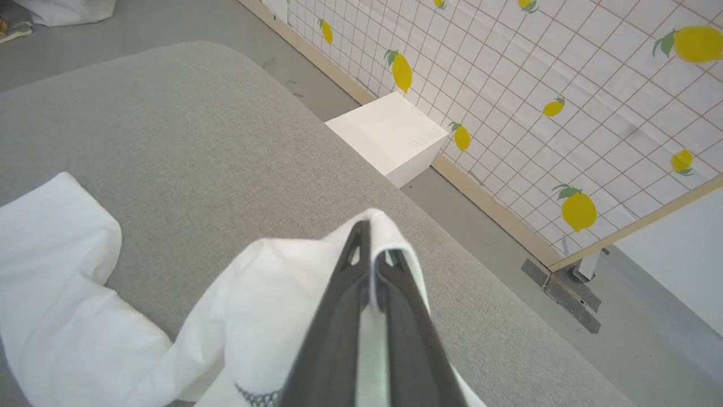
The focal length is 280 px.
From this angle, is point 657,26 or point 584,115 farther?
point 584,115

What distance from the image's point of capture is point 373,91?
0.945m

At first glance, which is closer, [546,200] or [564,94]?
[564,94]

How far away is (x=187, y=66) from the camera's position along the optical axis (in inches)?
16.82

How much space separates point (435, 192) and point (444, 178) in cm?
7.4

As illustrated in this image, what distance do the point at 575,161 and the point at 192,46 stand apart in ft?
2.639

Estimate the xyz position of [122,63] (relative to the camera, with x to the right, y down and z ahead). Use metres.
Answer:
(-0.366, -0.212, 0.411)

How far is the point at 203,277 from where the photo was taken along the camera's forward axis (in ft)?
0.822

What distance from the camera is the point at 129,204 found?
27.5cm

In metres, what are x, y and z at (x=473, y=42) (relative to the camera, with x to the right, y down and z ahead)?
(0.261, -0.370, 0.638)

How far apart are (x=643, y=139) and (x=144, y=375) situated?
0.795 meters

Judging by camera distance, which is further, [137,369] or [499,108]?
[499,108]

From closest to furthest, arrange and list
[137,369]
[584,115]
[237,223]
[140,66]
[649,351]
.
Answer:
1. [137,369]
2. [237,223]
3. [140,66]
4. [584,115]
5. [649,351]

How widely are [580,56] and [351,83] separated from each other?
68.8cm

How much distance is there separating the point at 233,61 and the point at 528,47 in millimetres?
579

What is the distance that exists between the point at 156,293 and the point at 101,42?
1275 millimetres

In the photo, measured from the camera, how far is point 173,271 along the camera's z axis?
0.816 ft

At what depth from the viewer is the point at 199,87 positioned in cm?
40.0

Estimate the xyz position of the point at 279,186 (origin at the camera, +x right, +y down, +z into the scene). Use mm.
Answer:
(-96, -18, 326)

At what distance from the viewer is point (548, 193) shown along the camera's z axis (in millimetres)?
685

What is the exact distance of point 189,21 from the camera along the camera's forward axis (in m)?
1.146

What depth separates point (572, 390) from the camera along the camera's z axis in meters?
0.269

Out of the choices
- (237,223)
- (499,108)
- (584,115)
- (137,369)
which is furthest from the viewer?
(499,108)
